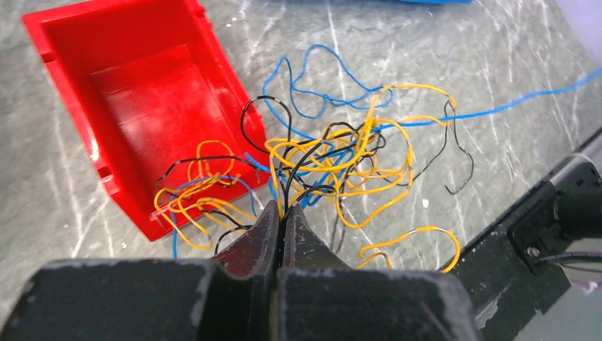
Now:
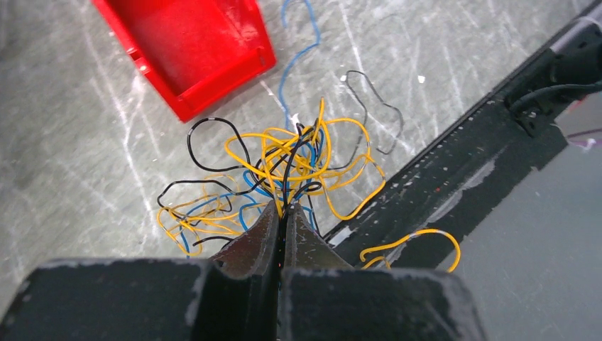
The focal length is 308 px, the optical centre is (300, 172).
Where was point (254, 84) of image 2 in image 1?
[244, 194]
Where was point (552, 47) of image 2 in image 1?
[551, 180]
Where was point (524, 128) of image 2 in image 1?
[527, 265]
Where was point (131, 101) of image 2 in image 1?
[93, 203]
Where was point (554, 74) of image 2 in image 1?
[556, 211]
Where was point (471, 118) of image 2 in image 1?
[473, 249]
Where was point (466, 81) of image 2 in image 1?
[470, 208]
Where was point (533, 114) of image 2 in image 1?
[536, 250]
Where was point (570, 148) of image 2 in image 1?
[573, 290]
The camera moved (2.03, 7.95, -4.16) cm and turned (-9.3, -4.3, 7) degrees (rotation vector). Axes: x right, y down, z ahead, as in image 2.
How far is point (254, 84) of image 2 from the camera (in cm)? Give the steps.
Same point in image 1: (244, 194)
Lens distortion: small
Corrected for the turn = (244, 194) rotated by (9.3, 4.3, -7) degrees = (268, 149)
Shift in y = 149 − 84 = 65 px
Pixels from centre = 149 − 172 = -23 px
Depth = (focal length × move down − pixels from centre × move ahead) / shift = (308 × 7.95 − (-23) × (-4.16)) / 65 = (2448.6 − 95.68) / 65 = 2352.92 / 65 = 36.2 cm
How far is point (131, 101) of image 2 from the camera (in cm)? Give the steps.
Same point in image 1: (93, 203)
Lens distortion: small
Corrected for the turn = (93, 203) rotated by (9.3, 4.3, -7) degrees = (129, 175)
Shift in y = 175 − 101 = 74 px
Pixels from centre = 175 − 172 = 3 px
Depth = (focal length × move down − pixels from centre × move ahead) / shift = (308 × 7.95 − 3 × (-4.16)) / 74 = (2448.6 − (-12.48)) / 74 = 2461.08 / 74 = 33.3 cm
